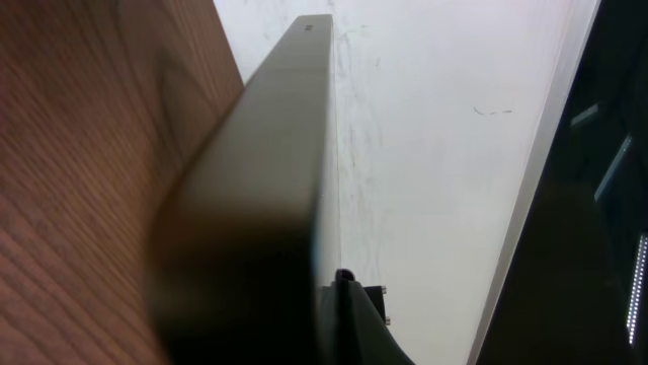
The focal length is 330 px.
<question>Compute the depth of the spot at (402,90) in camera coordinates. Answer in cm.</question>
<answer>38 cm</answer>
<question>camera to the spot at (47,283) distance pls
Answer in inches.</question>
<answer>10 in</answer>
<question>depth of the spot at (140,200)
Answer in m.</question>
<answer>0.32 m</answer>
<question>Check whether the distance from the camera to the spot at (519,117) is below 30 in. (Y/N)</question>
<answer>Y</answer>
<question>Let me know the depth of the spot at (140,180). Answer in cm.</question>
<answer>32 cm</answer>
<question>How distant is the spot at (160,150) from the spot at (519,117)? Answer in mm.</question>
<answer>378 mm</answer>
